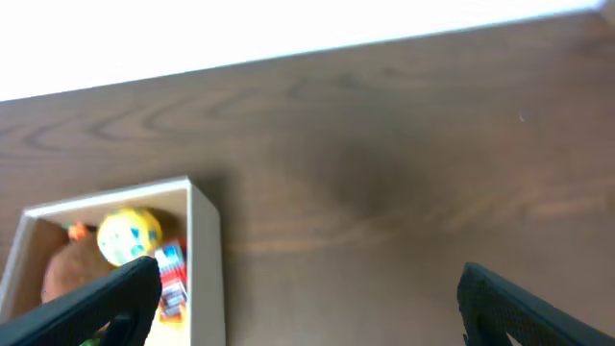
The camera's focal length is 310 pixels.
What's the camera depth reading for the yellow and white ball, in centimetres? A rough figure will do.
roughly 33 cm
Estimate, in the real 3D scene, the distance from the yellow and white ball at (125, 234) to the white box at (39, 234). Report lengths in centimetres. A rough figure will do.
roughly 10 cm
